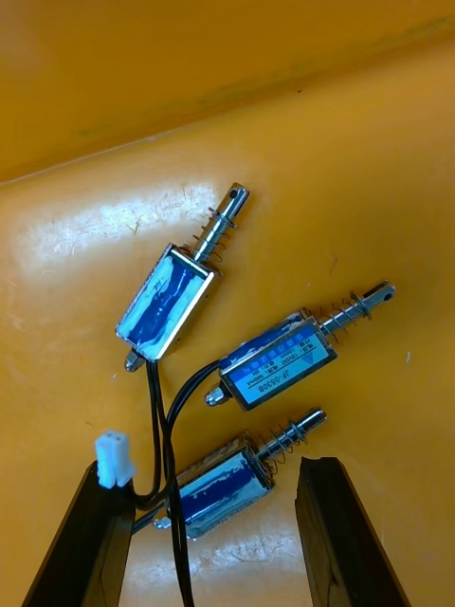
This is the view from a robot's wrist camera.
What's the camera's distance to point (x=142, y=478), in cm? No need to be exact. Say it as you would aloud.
Thirteen centimetres.
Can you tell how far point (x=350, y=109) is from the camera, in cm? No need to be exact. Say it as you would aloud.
Ten centimetres.
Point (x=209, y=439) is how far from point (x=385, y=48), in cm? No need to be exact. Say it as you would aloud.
Twelve centimetres.
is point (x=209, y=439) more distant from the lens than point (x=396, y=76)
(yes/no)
Yes.
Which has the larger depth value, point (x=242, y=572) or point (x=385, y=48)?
Point (x=242, y=572).
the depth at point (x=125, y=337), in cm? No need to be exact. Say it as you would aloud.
Ten centimetres.
